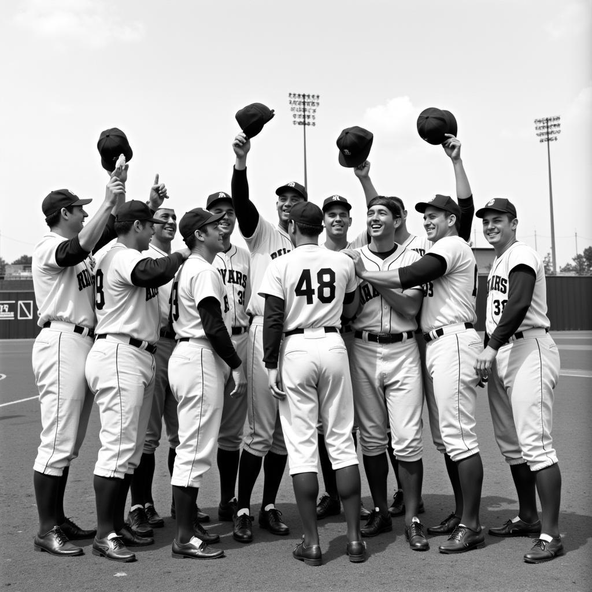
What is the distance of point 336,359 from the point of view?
4176 millimetres

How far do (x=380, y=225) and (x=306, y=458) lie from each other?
1.77m

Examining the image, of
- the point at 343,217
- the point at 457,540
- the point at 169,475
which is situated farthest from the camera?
the point at 169,475

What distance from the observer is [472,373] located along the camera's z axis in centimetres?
433

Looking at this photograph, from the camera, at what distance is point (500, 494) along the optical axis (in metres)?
5.33

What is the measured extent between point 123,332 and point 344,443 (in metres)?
1.66

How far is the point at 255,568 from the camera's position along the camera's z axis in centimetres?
382

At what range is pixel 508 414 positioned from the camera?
4520 mm

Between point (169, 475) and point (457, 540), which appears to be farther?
point (169, 475)

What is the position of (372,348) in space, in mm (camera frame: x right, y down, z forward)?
(555, 379, 4543)

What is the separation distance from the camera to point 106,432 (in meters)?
4.13

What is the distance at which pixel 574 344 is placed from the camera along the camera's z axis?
78.9 feet

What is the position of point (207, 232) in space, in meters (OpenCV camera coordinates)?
(-0.62, -0.45, 4.42)

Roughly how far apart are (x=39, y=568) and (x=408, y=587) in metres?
2.22

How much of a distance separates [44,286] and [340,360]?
214cm

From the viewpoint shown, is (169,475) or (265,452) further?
(169,475)

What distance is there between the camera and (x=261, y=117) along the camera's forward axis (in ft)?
15.9

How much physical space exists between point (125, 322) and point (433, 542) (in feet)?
8.47

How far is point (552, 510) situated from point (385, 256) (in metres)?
2.08

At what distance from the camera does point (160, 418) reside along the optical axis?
16.0ft

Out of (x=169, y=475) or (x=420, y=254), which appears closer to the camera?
(x=420, y=254)

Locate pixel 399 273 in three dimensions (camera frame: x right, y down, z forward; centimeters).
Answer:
(72, -16, 436)

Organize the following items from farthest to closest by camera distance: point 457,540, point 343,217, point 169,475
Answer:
1. point 169,475
2. point 343,217
3. point 457,540
